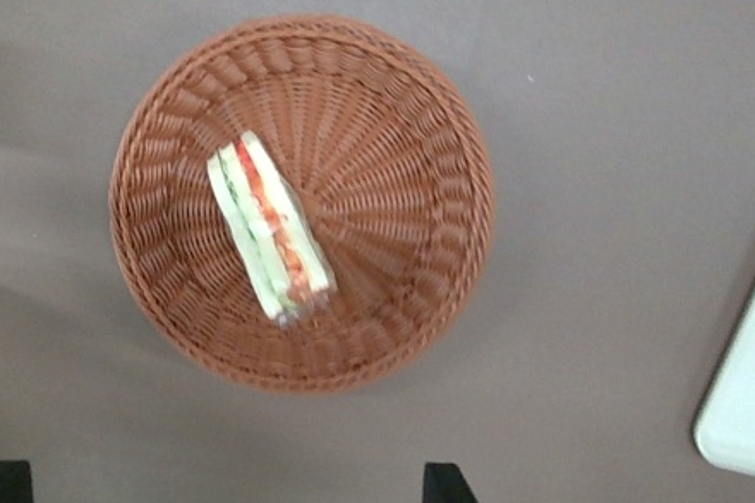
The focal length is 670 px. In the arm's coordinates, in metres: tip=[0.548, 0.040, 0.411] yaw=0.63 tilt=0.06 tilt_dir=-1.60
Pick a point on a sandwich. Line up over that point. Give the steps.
Sandwich: at (270, 225)
Spot straight below the gripper: (279, 240)
Error right in the image ≈ -0.006 m
Error up in the image ≈ 0.008 m
Image right, in the arm's axes = (cos(yaw), sin(yaw)) = (cos(0.63), sin(0.63)) = (0.808, 0.589)
Image up, in the arm's axes = (-sin(yaw), cos(yaw)) = (-0.589, 0.808)
Move = error right × image right + error up × image up = -0.006 × (0.808, 0.589) + 0.008 × (-0.589, 0.808) = (-0.010, 0.003) m
New position = tip + move = (0.548, 0.040) + (-0.010, 0.003) = (0.538, 0.043) m
Length of the move = √((-0.010)² + 0.003²) = 0.010 m
Lined up already (within 0.02 m)? 0.010 < 0.02, so yes
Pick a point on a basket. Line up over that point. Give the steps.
Basket: at (416, 182)
Spot straight below the gripper: (279, 240)
Error right in the image ≈ 0.109 m
Error up in the image ≈ 0.031 m
Image right, in the arm's axes = (cos(yaw), sin(yaw)) = (cos(0.63), sin(0.63)) = (0.808, 0.589)
Image up, in the arm's axes = (-sin(yaw), cos(yaw)) = (-0.589, 0.808)
Move = error right × image right + error up × image up = 0.109 × (0.808, 0.589) + 0.031 × (-0.589, 0.808) = (0.070, 0.089) m
New position = tip + move = (0.548, 0.040) + (0.070, 0.089) = (0.618, 0.129) m
Length of the move = √(0.070² + 0.089²) = 0.113 m
Lined up already (within 0.02 m)? 0.113 ≥ 0.02, so no
